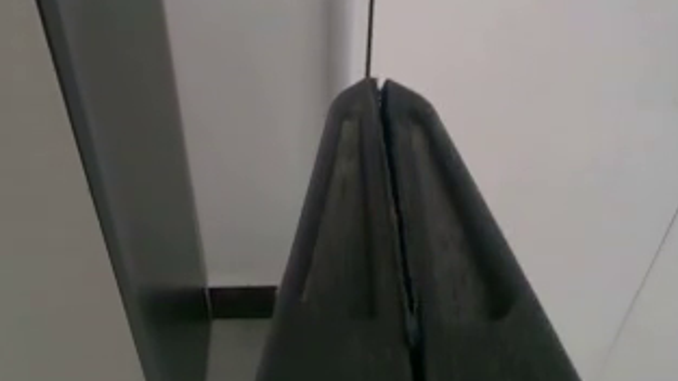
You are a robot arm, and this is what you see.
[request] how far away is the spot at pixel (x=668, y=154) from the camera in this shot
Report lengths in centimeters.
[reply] 33.0cm, roughly.
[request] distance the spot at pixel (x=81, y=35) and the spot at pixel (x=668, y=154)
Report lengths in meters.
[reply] Just about 0.268m.
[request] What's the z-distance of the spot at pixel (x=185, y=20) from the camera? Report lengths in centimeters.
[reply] Around 47.0cm.
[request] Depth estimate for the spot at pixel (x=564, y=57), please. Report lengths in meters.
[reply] Close to 0.289m.
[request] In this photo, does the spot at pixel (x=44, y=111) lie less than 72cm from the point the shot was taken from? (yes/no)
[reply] yes
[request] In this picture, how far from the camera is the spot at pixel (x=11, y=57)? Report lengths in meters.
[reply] Its depth is about 0.270m.
